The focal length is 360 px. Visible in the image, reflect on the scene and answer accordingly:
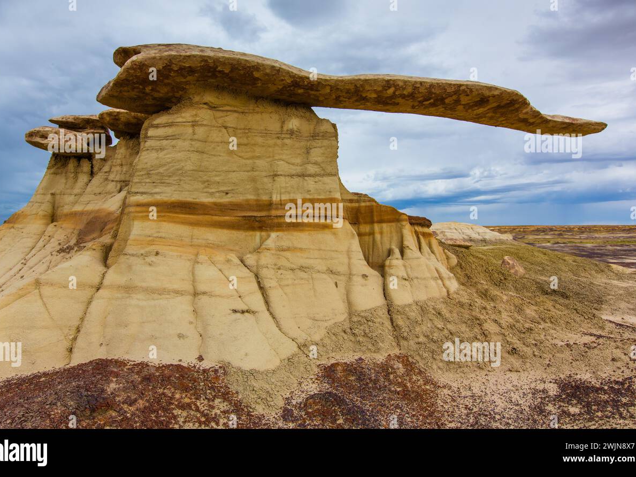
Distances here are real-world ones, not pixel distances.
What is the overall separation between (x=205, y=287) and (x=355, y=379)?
139 inches

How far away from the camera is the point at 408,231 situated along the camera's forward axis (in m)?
10.4

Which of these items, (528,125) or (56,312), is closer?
(56,312)

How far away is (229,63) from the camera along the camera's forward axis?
24.5 ft

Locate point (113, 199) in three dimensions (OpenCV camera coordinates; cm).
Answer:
(-602, -114, 1038)

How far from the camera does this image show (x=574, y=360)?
8.29 meters

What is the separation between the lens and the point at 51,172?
12607 mm

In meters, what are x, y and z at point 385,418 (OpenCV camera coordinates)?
(1.14, 3.03, 5.99)

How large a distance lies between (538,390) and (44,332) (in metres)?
9.58

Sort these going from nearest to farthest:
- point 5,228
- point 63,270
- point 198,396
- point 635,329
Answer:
point 198,396 → point 63,270 → point 635,329 → point 5,228

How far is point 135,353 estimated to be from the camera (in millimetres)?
6453

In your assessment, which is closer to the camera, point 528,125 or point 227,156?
point 227,156

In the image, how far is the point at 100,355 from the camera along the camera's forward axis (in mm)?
6422

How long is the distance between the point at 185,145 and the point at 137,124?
4.32 metres

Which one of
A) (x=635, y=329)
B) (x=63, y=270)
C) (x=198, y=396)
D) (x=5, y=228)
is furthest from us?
(x=5, y=228)

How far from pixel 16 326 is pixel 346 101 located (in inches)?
330

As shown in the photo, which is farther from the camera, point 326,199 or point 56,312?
point 326,199

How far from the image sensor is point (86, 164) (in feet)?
41.2

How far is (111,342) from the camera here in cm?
658

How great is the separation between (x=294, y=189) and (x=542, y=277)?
1471cm

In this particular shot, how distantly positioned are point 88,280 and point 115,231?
5.52 feet

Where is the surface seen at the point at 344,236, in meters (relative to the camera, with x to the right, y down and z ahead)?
(0.66, -0.06, 8.88)

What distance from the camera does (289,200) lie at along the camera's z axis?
27.7ft
